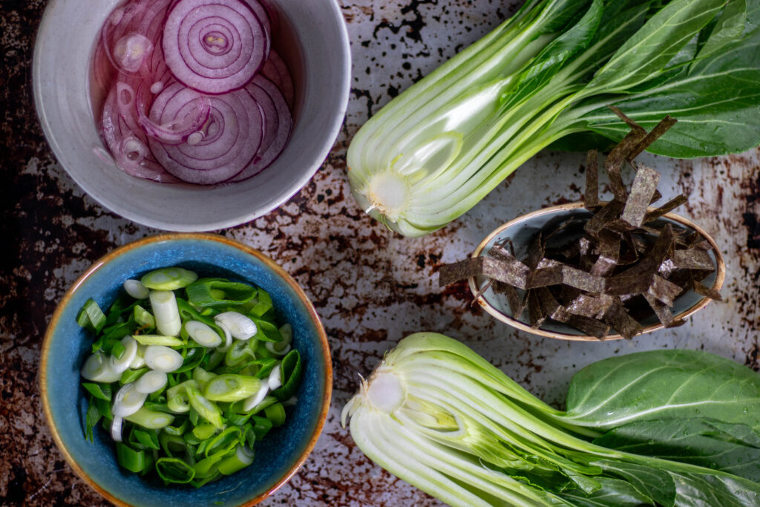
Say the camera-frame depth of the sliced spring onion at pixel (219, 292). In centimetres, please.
37.2cm or so.
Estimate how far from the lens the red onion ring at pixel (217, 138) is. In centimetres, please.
About 36.2cm.
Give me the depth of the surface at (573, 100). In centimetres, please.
Its depth is about 37.8cm.
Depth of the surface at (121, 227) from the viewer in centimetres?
About 39.9cm from the camera.
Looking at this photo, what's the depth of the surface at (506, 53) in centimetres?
Its depth is about 37.5cm.
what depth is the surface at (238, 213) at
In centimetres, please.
Somewhere near 33.7cm.
